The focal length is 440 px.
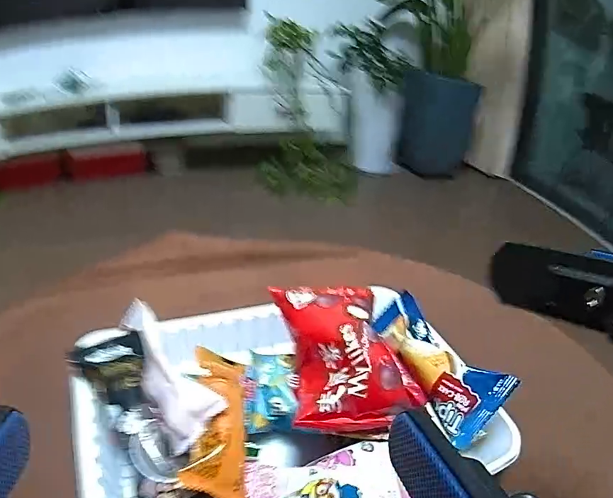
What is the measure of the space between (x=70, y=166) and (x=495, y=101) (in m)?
2.206

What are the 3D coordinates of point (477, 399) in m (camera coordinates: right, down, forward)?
(0.105, 0.084, 0.236)

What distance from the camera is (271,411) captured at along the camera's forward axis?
22.7cm

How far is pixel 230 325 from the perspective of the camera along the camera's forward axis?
292mm

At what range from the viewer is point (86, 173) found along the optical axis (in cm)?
170.4

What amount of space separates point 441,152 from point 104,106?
1604mm

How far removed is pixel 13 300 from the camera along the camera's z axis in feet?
3.217

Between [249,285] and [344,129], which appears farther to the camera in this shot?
[344,129]

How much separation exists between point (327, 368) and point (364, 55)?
1.917 m

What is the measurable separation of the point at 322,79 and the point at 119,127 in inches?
35.55

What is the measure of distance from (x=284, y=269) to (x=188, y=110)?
5.459 feet

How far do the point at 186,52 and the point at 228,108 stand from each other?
375 mm

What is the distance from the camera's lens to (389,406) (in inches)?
8.62

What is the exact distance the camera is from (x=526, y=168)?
2526 mm

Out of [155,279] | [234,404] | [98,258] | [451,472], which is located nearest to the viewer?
[451,472]

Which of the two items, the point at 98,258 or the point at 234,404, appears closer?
the point at 234,404

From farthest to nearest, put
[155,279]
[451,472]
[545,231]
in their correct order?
[545,231] → [155,279] → [451,472]

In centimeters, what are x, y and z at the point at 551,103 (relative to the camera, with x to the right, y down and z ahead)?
(155.0, -90.5, 229.9)

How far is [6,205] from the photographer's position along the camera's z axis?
147.4 centimetres

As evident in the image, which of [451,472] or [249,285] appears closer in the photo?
[451,472]

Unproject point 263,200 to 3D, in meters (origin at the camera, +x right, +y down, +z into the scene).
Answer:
(-0.163, -0.189, 1.709)

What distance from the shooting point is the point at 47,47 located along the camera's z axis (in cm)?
149.8

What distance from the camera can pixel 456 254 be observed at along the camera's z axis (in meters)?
1.545
